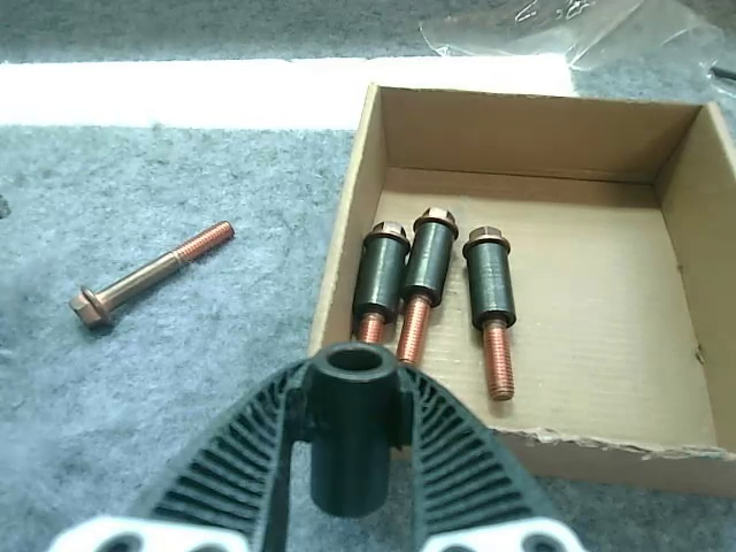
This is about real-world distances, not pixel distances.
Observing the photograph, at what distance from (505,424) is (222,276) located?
0.454 feet

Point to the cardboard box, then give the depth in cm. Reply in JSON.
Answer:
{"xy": [344, 231], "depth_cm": 18.6}

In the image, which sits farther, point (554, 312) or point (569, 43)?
point (569, 43)

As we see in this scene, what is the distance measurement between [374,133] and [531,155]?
8.3 cm

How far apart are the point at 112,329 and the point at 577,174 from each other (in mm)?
231

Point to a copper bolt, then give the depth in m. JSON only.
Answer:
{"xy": [148, 276], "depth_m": 0.228}

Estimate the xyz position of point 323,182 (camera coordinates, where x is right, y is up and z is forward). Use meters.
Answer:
(-0.030, 0.050, 0.271)

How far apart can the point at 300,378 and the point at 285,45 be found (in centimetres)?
29.2

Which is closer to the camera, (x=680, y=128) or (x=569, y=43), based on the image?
(x=680, y=128)

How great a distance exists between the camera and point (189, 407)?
0.201 meters

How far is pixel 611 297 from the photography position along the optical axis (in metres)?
0.227

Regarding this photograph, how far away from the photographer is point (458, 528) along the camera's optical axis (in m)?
0.077

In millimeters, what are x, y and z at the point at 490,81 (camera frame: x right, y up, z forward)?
(67, 120, 319)

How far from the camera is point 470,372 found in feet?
0.681

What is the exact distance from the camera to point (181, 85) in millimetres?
321

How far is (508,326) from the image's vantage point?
0.692ft

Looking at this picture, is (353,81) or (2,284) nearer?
(2,284)

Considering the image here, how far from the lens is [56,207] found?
0.864ft

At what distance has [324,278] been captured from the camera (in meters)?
0.175
